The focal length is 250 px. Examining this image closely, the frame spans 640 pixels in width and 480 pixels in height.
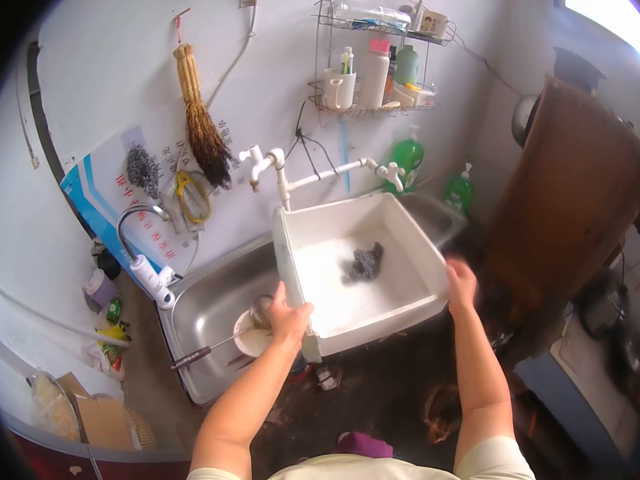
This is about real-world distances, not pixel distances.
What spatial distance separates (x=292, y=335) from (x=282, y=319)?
1.21 inches

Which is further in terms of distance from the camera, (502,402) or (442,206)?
(442,206)

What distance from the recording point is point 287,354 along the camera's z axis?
1.199 feet

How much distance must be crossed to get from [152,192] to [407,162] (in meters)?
0.843

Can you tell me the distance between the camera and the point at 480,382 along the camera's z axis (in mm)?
285

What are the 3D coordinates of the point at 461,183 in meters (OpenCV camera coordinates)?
(0.565, -0.239, 0.865)

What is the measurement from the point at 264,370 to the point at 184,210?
430 millimetres

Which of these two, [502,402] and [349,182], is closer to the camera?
[502,402]

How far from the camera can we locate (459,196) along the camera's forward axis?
2.870 feet

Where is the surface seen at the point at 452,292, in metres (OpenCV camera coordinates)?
(0.254, 0.099, 0.420)

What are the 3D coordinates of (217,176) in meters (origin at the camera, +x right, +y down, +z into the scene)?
(-0.234, -0.144, 0.515)

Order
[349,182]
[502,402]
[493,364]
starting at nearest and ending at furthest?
1. [502,402]
2. [493,364]
3. [349,182]

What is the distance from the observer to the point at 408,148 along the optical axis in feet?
2.774

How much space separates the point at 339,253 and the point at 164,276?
1.662 feet

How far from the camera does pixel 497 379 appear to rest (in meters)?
0.276

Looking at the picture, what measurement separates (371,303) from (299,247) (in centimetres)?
28.4

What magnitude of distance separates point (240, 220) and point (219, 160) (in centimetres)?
25.5

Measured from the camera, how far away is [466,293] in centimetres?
39.6

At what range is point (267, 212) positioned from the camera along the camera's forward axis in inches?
28.83

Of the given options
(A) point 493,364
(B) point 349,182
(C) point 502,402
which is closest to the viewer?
(C) point 502,402

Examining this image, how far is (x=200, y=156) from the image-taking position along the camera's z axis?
0.486 m

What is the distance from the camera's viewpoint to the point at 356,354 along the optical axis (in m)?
1.266
